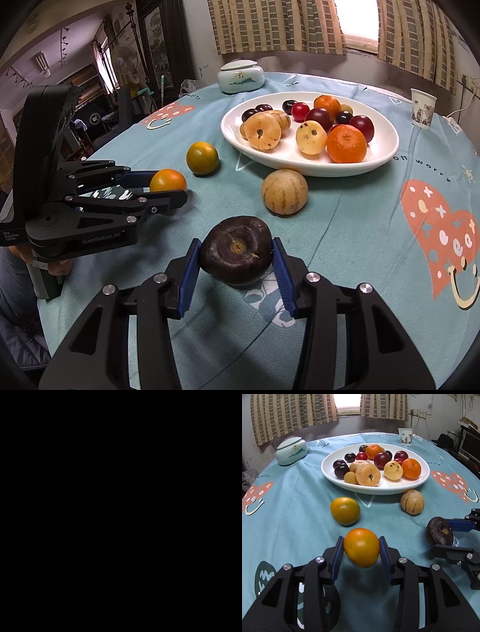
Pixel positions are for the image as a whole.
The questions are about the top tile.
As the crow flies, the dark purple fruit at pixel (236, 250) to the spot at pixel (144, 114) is 3045 millimetres.
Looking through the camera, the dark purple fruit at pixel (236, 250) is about 107 millimetres away.
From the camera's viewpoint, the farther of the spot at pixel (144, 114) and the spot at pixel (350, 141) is the spot at pixel (144, 114).
